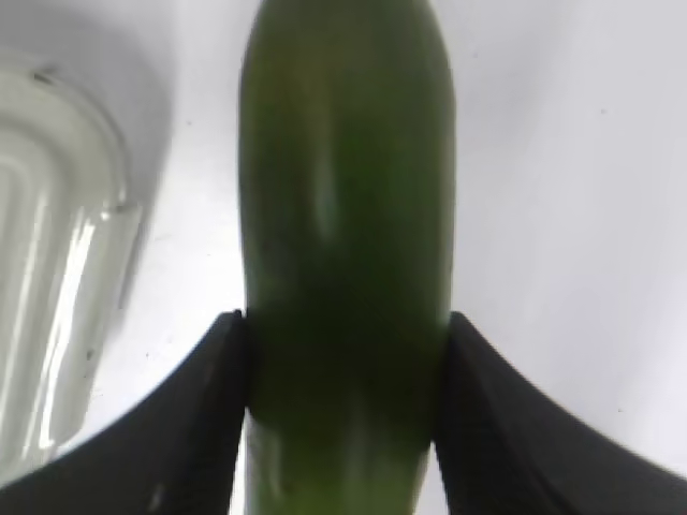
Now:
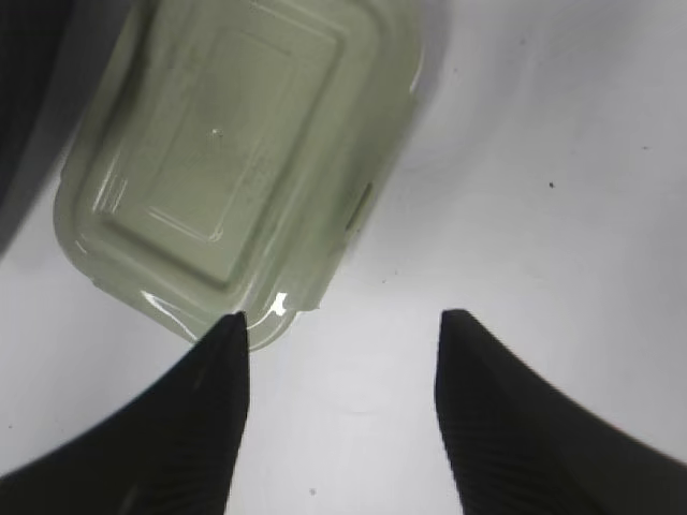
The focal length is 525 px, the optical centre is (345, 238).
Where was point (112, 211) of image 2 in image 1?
out of view
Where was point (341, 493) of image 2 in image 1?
out of view
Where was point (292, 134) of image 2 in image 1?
out of view
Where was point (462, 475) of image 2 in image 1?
on the gripper
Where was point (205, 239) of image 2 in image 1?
out of view
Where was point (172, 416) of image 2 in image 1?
on the gripper
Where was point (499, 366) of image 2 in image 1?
on the gripper
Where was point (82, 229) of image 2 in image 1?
out of view
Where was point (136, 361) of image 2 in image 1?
out of view
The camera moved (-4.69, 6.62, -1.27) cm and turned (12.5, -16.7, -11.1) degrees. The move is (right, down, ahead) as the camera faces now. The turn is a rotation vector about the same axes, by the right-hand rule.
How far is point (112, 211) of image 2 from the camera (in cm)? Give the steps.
Match in image 1: out of view, so can't triangulate
Depth by eye ≈ 19.3 cm
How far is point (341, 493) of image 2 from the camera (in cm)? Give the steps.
Match in image 1: out of view, so can't triangulate
Depth by eye ≈ 24.3 cm
